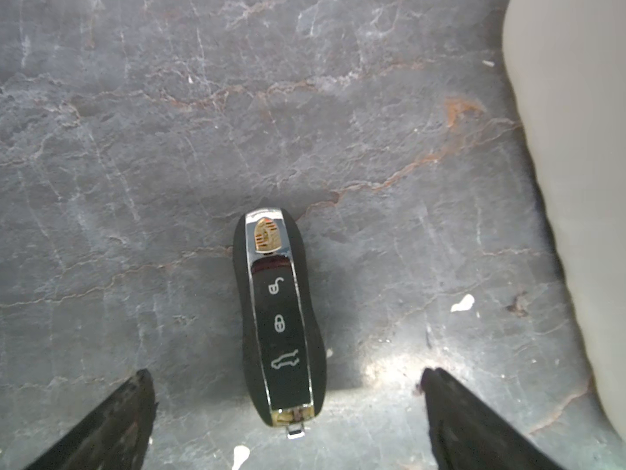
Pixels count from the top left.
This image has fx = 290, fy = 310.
[request] Ignoring left-right and up-down, how far ahead of the fingers along the gripper's axis is the box seen at (620, 177) in mm? Format: JSON
[reply] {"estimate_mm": 29}
[request] Tell me how to nudge the arm so it's aiming right at the box seen at (620, 177). Use mm. Format: JSON Use signs: + is right and down.
[reply] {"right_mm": 109, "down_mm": -55}
[request] The key seen at (279, 315): how far in front of the fingers, along the direction the hand points in mm? Format: JSON
[reply] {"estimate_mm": 18}
[request] How much should the hand move in the plane normal to the approach direction to point right at the key seen at (279, 315) in mm? Format: JSON Count right and down as positive.
[reply] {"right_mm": -3, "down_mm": -9}
